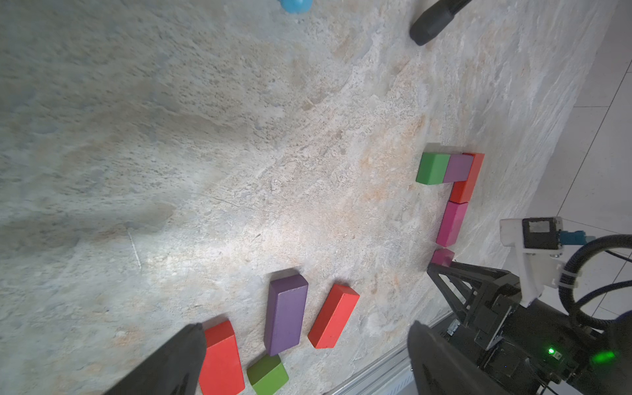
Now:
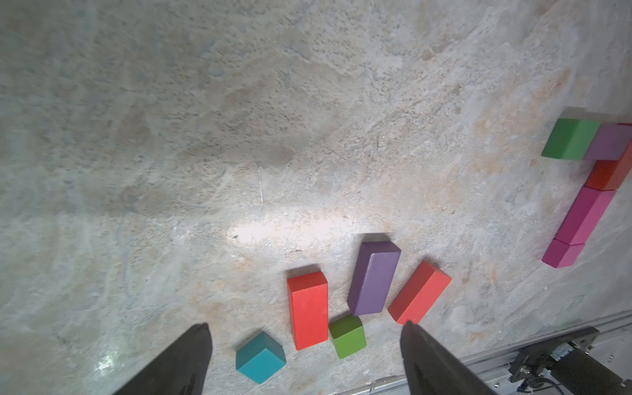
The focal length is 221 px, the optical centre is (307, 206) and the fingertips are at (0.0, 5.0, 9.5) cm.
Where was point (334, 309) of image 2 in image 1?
[251, 353]
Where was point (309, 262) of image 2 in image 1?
[213, 314]
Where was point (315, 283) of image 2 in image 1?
[220, 337]
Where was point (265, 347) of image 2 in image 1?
out of view
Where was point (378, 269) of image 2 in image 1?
[287, 305]
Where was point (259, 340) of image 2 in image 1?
out of view
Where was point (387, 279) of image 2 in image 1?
[299, 312]
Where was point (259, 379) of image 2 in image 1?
out of view
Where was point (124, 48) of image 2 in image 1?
out of view
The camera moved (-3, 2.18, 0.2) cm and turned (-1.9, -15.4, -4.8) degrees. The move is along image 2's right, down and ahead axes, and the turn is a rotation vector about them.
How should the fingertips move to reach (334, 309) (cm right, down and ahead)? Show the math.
Match in image 1: (251, 353)
Lens distortion: small
Without the rotation = (251, 353) rotated by (1.9, 15.4, 4.8) degrees = (301, 335)
Disparity in x = 301 − 334 = -33 px
Pixels from centre = 301 − 307 = -6 px
Depth = (focal length × move right − pixels from centre × move ahead) ÷ disparity = (221 × (-3) − (-6) × 0.2) ÷ (-33) = (-663 − (-1.2)) ÷ (-33) = -661.8 ÷ (-33) = 20.1 cm
Right of the camera ≈ 2.5 cm
Down from the camera ≈ 8.8 cm
From the fingertips = (right, down, depth) − fingertips = (2.5, 8.8, 20.1) − (0.0, 5.0, 9.5) = (2.5, 3.8, 10.6) cm
Between the fingers? no
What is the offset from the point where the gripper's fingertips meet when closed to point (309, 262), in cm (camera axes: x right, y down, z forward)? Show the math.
Match in image 1: (213, 314)
Lens distortion: small
Without the rotation = (213, 314) rotated by (1.9, 15.4, 4.8) degrees = (271, 292)
Disparity in x = 271 − 309 = -38 px
Pixels from centre = 271 − 307 = -36 px
Depth = (focal length × move right − pixels from centre × move ahead) ÷ disparity = (221 × (-3) − (-36) × 0.2) ÷ (-38) = (-663 − (-7.2)) ÷ (-38) = -655.8 ÷ (-38) = 17.3 cm
Right of the camera ≈ 0.2 cm
Down from the camera ≈ 4.1 cm
From the fingertips = (right, down, depth) − fingertips = (0.2, 4.1, 17.3) − (0.0, 5.0, 9.5) = (0.2, -0.9, 7.8) cm
Between the fingers? no
